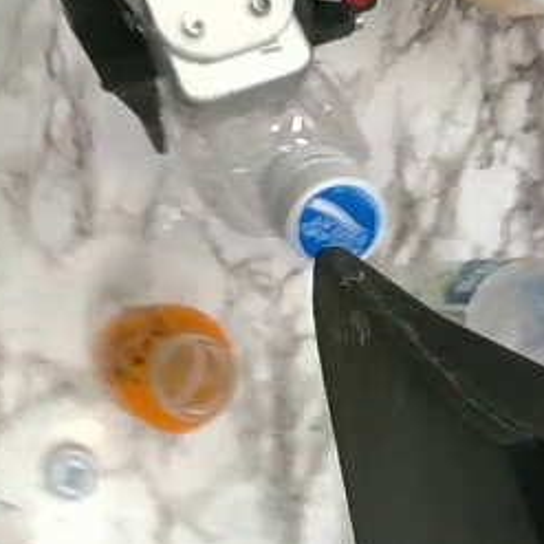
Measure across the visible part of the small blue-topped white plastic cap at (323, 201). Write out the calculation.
Actual size ≈ 3.6 cm
Opposite edges: (263, 201), (382, 201)
Apparent size = 382 − 263 = 119 px
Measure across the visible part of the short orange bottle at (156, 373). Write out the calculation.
Actual size ≈ 5.8 cm
Opposite edges: (124, 405), (210, 320)
Apparent size = √((210 − 124)² + (405 − 320)²) = 121 px
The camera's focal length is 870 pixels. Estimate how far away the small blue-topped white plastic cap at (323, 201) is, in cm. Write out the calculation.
Depth = focal length × actual size / apparent size = 870 × 3.6 / 119 = 26.3 cm
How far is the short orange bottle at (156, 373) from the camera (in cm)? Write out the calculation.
Depth = focal length × actual size / apparent size = 870 × 5.8 / 121 = 41.7 cm
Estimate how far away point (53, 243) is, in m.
0.496
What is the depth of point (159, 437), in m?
0.491
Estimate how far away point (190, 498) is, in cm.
48.9
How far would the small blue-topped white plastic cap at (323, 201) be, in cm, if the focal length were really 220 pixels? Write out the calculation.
Depth = focal length × actual size / apparent size = 220 × 3.6 / 119 = 6.7 cm
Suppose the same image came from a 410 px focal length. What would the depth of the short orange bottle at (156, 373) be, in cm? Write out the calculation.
Depth = focal length × actual size / apparent size = 410 × 5.8 / 121 = 19.7 cm
